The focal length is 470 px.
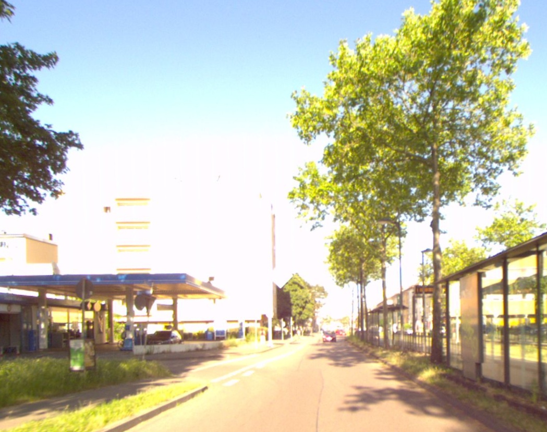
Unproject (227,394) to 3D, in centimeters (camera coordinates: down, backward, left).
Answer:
(470, -1215, 122)

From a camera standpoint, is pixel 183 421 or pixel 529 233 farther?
pixel 529 233

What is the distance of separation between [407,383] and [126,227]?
5827 cm

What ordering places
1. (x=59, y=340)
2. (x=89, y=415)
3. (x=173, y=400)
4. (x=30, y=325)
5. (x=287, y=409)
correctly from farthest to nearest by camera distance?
(x=59, y=340), (x=30, y=325), (x=173, y=400), (x=287, y=409), (x=89, y=415)

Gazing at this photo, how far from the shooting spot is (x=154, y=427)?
26.5 ft

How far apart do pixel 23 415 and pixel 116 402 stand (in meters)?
1.82

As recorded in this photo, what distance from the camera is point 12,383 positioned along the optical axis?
11868mm

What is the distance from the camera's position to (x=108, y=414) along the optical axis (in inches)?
327

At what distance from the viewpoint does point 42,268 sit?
68.0 m

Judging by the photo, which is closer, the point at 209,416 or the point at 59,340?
the point at 209,416

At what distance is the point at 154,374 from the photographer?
1545 cm

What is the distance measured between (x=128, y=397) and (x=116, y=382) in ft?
8.91

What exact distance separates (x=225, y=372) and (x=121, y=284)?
16.9 metres

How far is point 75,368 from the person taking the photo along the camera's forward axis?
14.2 m

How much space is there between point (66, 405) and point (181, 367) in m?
11.3

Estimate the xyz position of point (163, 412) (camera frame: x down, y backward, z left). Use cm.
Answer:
(379, -891, 211)

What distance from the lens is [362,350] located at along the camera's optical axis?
31320 millimetres

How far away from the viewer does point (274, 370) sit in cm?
1813

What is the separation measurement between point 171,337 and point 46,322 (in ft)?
29.8

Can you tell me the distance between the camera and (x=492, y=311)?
329 inches

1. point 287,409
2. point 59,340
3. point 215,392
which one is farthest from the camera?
point 59,340

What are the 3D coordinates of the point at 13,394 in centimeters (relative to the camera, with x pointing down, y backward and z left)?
(401, -1077, 579)

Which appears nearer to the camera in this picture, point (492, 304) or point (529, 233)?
point (492, 304)
